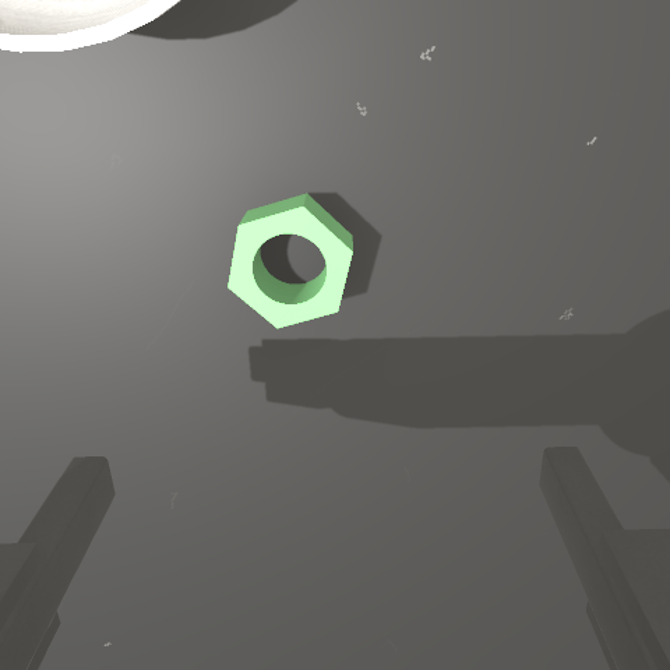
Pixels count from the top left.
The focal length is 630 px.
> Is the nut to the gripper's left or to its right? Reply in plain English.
I'd say left.
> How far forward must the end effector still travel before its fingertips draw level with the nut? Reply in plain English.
I'd say 5.4 centimetres.
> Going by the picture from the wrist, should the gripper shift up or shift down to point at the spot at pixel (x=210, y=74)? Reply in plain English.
That's a move up.
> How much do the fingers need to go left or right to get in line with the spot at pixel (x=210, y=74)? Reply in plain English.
That's 3.2 centimetres to the left.
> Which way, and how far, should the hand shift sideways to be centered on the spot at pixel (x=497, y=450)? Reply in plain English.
Roughly 5.8 centimetres to the right.
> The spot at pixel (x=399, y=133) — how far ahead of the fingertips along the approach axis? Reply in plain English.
Roughly 6.5 centimetres ahead of the tips.
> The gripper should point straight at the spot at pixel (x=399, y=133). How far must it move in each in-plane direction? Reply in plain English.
The offset is 2.0 centimetres to the right and 6.8 centimetres up.
